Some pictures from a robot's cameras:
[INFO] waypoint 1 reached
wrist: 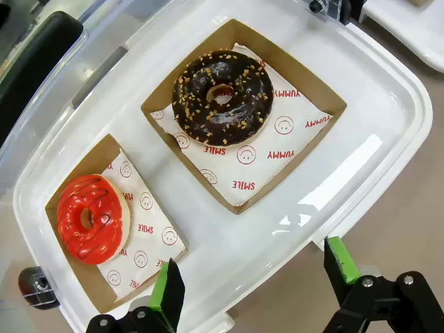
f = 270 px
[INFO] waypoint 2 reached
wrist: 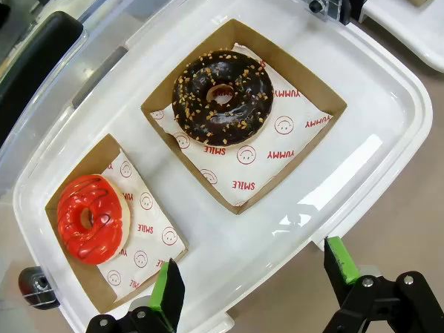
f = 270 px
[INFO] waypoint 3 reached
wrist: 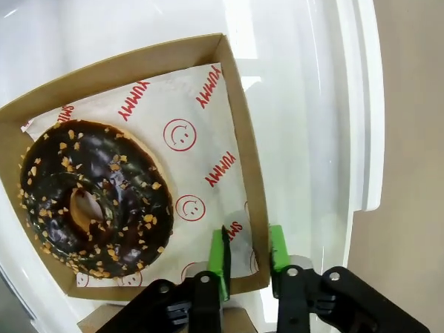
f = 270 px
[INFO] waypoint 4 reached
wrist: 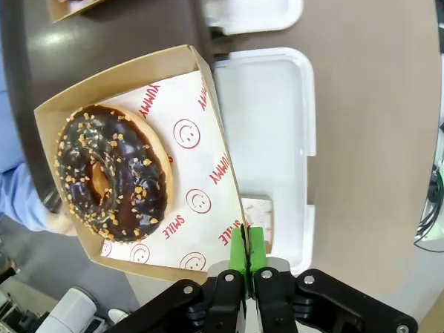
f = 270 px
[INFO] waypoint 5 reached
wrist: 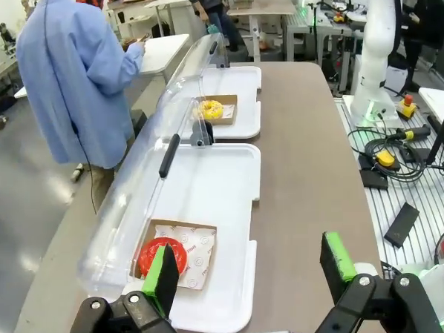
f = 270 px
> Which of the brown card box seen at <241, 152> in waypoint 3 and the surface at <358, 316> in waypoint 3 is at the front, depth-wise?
The surface at <358, 316> in waypoint 3.
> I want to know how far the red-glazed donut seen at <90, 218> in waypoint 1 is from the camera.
Approximately 25.5 centimeters.
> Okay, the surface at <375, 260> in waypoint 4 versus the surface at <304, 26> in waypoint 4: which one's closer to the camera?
The surface at <304, 26> in waypoint 4.
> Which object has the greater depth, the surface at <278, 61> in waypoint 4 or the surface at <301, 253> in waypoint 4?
The surface at <301, 253> in waypoint 4.
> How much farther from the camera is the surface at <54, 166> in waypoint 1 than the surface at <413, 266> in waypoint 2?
10.1 centimeters.
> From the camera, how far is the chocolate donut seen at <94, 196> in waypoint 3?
Approximately 12.2 centimeters.
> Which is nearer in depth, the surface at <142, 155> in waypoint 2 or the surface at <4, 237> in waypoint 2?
The surface at <142, 155> in waypoint 2.
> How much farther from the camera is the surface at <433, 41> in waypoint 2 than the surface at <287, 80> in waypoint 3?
7.9 centimeters.
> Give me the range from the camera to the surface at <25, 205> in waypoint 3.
Approximately 11.9 centimeters.
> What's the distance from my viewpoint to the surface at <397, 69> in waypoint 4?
Approximately 36.6 centimeters.
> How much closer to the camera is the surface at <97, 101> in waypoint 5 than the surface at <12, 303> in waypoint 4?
272.4 centimeters.
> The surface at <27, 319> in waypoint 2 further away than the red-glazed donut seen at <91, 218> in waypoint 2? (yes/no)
Yes.
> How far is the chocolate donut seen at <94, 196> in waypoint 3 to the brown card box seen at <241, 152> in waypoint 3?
Approximately 7.8 centimeters.
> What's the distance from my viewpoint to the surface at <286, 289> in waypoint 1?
Approximately 22.7 centimeters.
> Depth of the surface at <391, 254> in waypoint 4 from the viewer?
Approximately 50.1 centimeters.
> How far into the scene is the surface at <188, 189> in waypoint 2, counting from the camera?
Approximately 25.5 centimeters.
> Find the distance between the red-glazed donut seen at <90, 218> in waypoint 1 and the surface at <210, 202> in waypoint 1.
Approximately 13.0 centimeters.
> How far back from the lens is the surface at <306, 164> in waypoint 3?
Approximately 14.5 centimeters.
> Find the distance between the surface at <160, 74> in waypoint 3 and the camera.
Approximately 12.8 centimeters.
